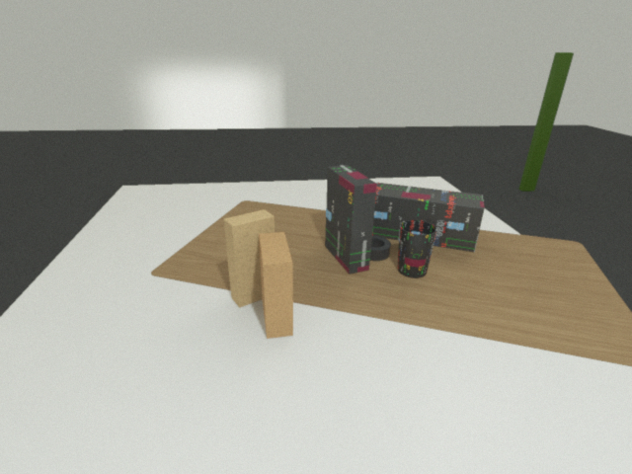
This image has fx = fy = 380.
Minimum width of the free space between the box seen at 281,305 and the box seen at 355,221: 10.9 cm
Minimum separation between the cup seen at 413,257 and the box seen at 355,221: 4.0 cm
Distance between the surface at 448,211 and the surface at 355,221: 18.4 cm
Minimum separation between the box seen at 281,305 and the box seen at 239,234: 0.4 cm
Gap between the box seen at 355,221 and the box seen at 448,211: 4.8 cm
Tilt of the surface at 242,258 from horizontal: 90 degrees
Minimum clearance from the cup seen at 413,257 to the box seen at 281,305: 17.5 cm
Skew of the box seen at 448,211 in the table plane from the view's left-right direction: 19 degrees
